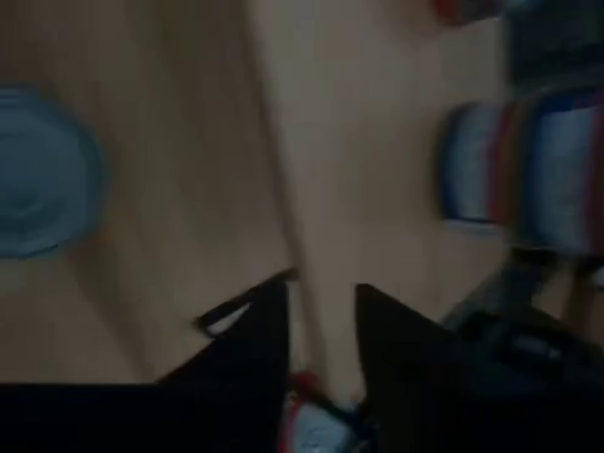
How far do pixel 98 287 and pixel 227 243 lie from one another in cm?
9.8

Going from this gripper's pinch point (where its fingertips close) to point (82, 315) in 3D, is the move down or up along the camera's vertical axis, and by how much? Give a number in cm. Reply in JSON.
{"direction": "down", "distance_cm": 3.7}

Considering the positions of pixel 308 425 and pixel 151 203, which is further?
pixel 308 425

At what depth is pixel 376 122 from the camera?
0.654ft

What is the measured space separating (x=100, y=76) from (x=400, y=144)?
0.185 metres

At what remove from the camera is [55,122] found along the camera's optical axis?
205 millimetres

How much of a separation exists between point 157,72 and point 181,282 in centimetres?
14.7

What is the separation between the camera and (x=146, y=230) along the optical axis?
27.3 cm

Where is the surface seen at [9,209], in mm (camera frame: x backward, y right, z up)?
(-195, -147, 9)

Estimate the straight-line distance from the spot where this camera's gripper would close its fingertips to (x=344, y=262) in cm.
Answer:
8.6

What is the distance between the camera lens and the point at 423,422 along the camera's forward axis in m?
0.065

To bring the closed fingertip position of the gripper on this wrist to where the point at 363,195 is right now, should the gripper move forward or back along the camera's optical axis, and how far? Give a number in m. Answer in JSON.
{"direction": "forward", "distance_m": 0.089}

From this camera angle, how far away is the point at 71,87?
23.4 centimetres

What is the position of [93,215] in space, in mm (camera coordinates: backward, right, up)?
(-219, -115, 6)

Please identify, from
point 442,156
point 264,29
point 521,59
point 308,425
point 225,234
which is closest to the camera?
point 264,29

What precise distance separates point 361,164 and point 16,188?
173mm

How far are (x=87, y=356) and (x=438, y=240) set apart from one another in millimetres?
234

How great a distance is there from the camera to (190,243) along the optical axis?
0.296 metres

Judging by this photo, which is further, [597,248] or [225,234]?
[225,234]

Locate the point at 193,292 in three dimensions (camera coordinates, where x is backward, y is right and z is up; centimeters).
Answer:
(-30.2, -8.2, -5.0)

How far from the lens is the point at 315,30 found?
0.168 meters

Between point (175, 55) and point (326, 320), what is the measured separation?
0.206 metres

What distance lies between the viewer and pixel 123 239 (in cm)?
26.4

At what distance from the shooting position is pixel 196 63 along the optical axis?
0.285 meters

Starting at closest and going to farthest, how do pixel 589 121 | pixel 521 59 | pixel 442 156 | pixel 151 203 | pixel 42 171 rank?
pixel 589 121 < pixel 42 171 < pixel 442 156 < pixel 151 203 < pixel 521 59

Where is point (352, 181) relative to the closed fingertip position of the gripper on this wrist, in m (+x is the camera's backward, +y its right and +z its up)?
(-0.083, 0.018, 0.040)
